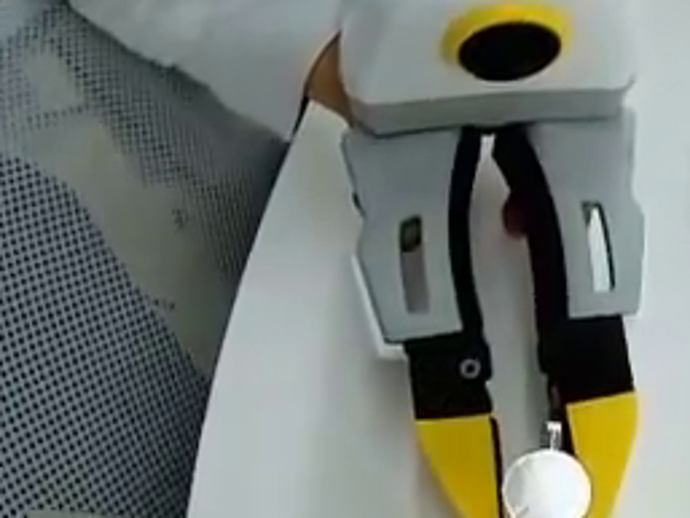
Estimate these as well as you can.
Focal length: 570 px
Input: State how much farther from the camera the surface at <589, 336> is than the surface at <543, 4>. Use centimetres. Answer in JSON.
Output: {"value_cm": 4.0}
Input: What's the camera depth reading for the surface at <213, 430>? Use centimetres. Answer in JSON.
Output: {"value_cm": 20.9}
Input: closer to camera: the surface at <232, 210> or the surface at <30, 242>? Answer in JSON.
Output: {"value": "surface at <30, 242>"}
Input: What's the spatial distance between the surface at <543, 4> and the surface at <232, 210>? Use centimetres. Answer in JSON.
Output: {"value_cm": 21.1}
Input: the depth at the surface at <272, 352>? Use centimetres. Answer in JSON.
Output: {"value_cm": 22.3}
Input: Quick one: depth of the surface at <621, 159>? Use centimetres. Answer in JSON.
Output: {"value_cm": 14.6}
